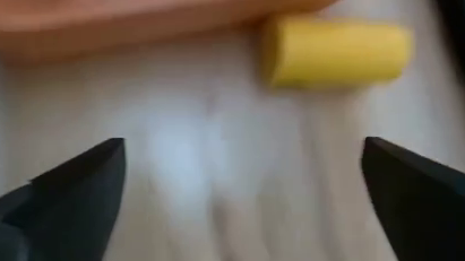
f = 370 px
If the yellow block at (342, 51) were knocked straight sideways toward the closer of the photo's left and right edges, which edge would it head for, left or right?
right

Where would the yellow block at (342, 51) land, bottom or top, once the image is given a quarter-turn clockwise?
bottom

